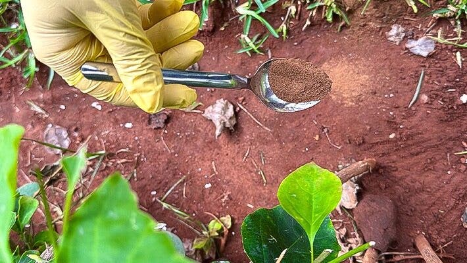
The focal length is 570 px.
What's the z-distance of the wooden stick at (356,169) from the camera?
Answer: About 39.1 centimetres.
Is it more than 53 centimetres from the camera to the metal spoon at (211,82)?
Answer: No.
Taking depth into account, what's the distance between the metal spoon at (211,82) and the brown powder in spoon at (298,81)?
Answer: About 6.2 centimetres.
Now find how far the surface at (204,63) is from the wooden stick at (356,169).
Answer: About 16.4 centimetres.
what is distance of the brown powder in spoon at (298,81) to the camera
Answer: About 40.3 centimetres.
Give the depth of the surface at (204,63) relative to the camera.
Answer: About 48.1 centimetres.
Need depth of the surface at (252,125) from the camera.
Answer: About 45.1 centimetres.
